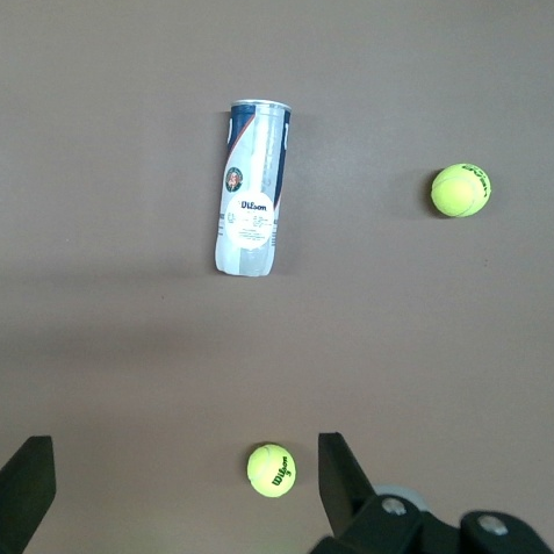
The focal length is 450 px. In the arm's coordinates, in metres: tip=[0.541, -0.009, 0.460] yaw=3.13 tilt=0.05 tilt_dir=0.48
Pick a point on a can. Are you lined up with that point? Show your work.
Can: pixel (258, 123)
Where the gripper would land: (220, 272)
Gap right in the picture ≈ 0.050 m
Gap up in the picture ≈ 0.187 m
Picture right, in the arm's axes = (cos(yaw), sin(yaw)) = (cos(3.13), sin(3.13)) = (-1.000, 0.012)
Picture up, in the arm's axes = (-sin(yaw), cos(yaw)) = (-0.012, -1.000)
Move = gap right × picture right + gap up × picture up = 0.050 × (-1.000, 0.012) + 0.187 × (-0.012, -1.000) = (-0.052, -0.186) m
Goal = tip + move = (0.541, -0.009) + (-0.052, -0.186) = (0.489, -0.195) m
Length of the move = √((-0.052)² + (-0.186)²) = 0.193 m
Lined up (within 0.02 m)? 0.193 ≥ 0.02, so no
